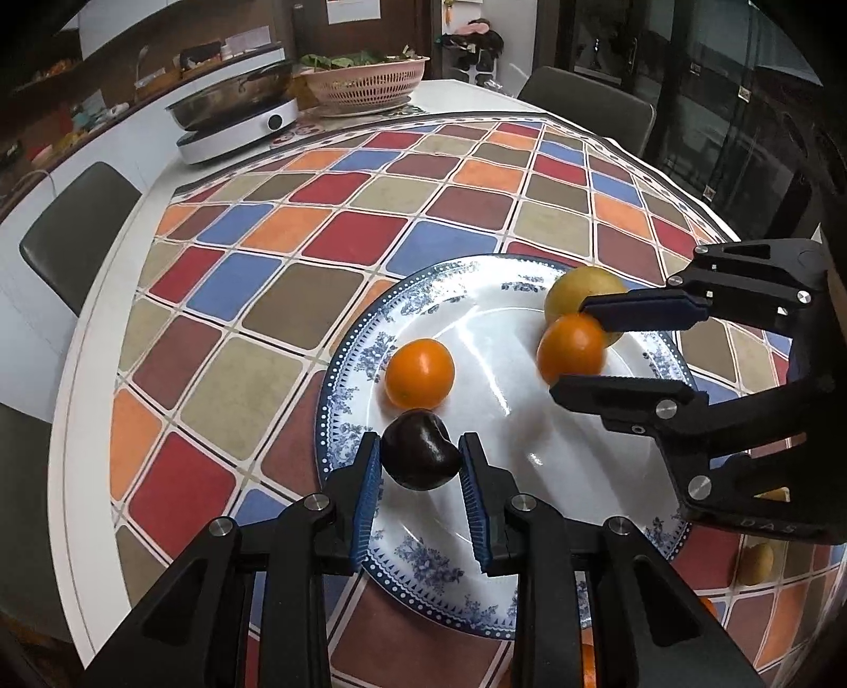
Hey, how wide's the dark plum in cm? Return JSON.
=> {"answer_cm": 2.5}
I'd like to know the distance between the dark plum located at (419, 450) and the blue-and-white plate located at (530, 445). Answer in cm. Return JSON.
=> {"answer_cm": 7.1}
Estimate the real-world distance between the orange located at (572, 350) and the checked tablecloth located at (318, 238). Answer in cm. Return JSON.
=> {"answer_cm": 21.5}
